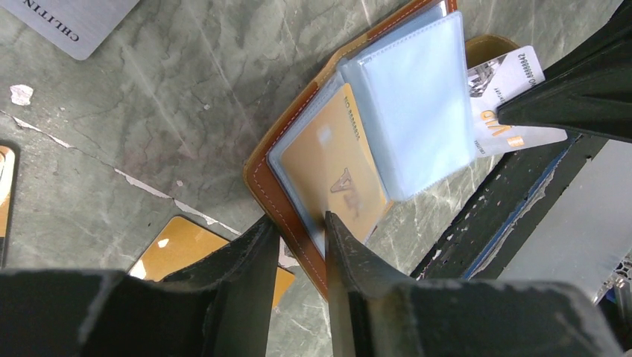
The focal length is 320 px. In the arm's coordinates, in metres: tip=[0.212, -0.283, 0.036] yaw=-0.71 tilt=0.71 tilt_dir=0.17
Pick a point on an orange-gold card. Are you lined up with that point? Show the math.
Orange-gold card: at (328, 163)
Where the gripper would land, going straight down: (302, 218)
Offset right in the image ≈ 0.015 m
Offset up in the image ≈ 0.024 m
Image right, in the arm's axes = (cos(yaw), sin(yaw)) = (cos(-0.71), sin(-0.71)) = (0.758, -0.652)
Image up, in the arm's axes = (-sin(yaw), cos(yaw)) = (0.652, 0.758)
Move = offset right × image right + offset up × image up = 0.015 × (0.758, -0.652) + 0.024 × (0.652, 0.758) = (0.027, 0.008) m
New position = tip + move = (0.212, -0.283) + (0.027, 0.008) = (0.239, -0.275) m
Length of the move = √(0.027² + 0.008²) = 0.028 m
Lined up (within 0.02 m)? 0.028 ≥ 0.02, so no
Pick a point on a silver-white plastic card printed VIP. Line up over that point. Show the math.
Silver-white plastic card printed VIP: at (75, 22)
Where the gripper would land, going straight down: (302, 218)
Offset right in the image ≈ -0.073 m
Offset up in the image ≈ 0.080 m
Image right, in the arm's axes = (cos(yaw), sin(yaw)) = (cos(-0.71), sin(-0.71)) = (0.758, -0.652)
Image up, in the arm's axes = (-sin(yaw), cos(yaw)) = (0.652, 0.758)
Move = offset right × image right + offset up × image up = -0.073 × (0.758, -0.652) + 0.080 × (0.652, 0.758) = (-0.003, 0.108) m
New position = tip + move = (0.212, -0.283) + (-0.003, 0.108) = (0.209, -0.175) m
Length of the move = √((-0.003)² + 0.108²) = 0.108 m
Already lined up (within 0.02 m)? 0.108 ≥ 0.02, so no
